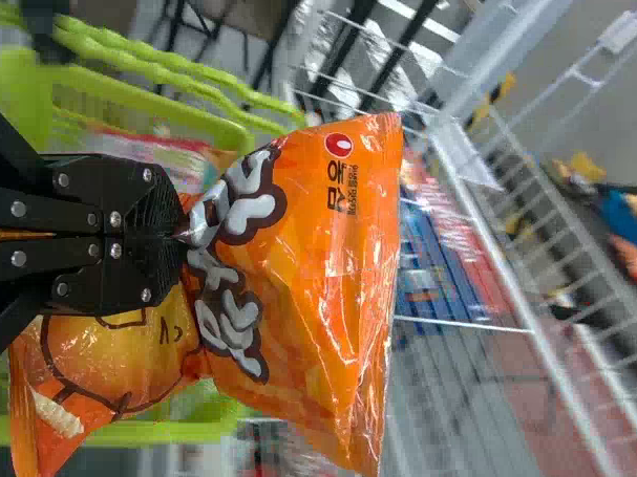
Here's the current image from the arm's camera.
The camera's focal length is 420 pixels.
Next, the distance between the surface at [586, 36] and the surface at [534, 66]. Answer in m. About 0.24 m, straight-line.
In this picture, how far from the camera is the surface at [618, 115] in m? About 1.48 m.
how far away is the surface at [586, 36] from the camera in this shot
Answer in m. Approximately 1.61 m.
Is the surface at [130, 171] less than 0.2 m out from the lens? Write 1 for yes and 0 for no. 1
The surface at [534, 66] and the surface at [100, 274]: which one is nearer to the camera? It's the surface at [100, 274].
